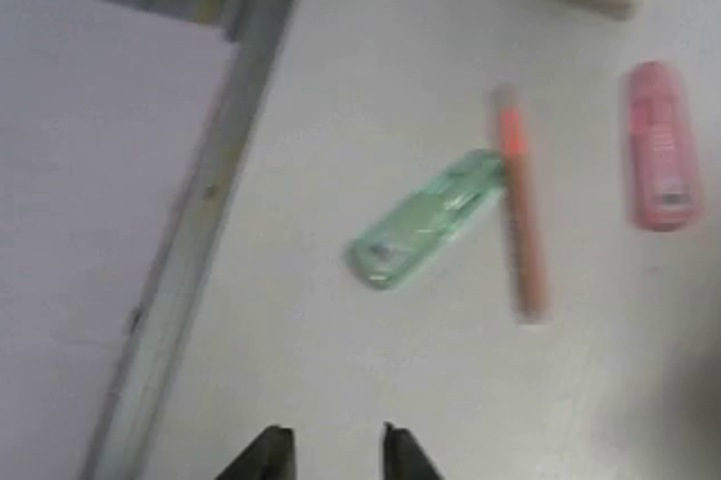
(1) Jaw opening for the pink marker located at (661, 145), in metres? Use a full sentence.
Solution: The width across the pink marker located at (661, 145) works out to 0.029m.
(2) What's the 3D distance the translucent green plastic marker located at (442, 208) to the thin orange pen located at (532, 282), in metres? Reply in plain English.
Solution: Straight-line distance, the translucent green plastic marker located at (442, 208) to the thin orange pen located at (532, 282): 0.056m.
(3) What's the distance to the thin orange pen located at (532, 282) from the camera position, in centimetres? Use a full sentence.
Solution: Relative to the camera, the thin orange pen located at (532, 282) sits at a depth of 41.3cm.
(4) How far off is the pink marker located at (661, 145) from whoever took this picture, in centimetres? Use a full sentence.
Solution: The depth of the pink marker located at (661, 145) is 41.9cm.
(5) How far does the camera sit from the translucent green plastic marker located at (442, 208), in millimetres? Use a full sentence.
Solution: In camera coordinates, the translucent green plastic marker located at (442, 208) has a depth of 421mm.
